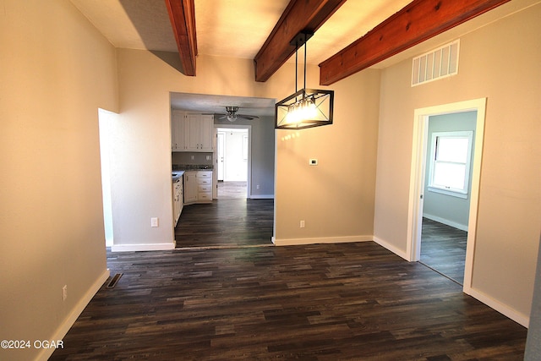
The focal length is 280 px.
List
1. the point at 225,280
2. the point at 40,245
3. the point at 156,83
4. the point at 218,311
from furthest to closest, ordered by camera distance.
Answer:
the point at 156,83 → the point at 225,280 → the point at 218,311 → the point at 40,245

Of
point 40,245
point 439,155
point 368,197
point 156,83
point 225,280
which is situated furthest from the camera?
point 439,155

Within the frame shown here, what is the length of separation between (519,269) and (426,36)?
2237 millimetres

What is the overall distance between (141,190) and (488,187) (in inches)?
164

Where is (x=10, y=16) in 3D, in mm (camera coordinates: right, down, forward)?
(-1558, -983, 1673)

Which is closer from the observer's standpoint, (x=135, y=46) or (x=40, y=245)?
(x=40, y=245)

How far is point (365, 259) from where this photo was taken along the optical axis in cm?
394

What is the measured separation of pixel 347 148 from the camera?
14.8 feet

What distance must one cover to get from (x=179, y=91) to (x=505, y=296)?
4411mm

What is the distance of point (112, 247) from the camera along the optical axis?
13.2 ft

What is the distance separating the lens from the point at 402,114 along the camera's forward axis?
3.99m

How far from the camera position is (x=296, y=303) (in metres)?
2.78

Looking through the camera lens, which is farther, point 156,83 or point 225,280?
point 156,83

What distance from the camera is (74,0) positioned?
2.48 m

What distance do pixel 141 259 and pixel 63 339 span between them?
158 centimetres

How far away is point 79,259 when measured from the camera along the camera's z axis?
101 inches

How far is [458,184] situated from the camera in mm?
5652

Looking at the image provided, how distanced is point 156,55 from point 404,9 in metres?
3.06

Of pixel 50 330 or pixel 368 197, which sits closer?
pixel 50 330

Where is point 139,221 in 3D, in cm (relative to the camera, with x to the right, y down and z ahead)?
(-189, 60, 402)

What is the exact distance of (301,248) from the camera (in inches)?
170

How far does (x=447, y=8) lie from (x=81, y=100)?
3.26 m

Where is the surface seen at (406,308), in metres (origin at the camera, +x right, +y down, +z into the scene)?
(1.33, 1.25, 2.73)
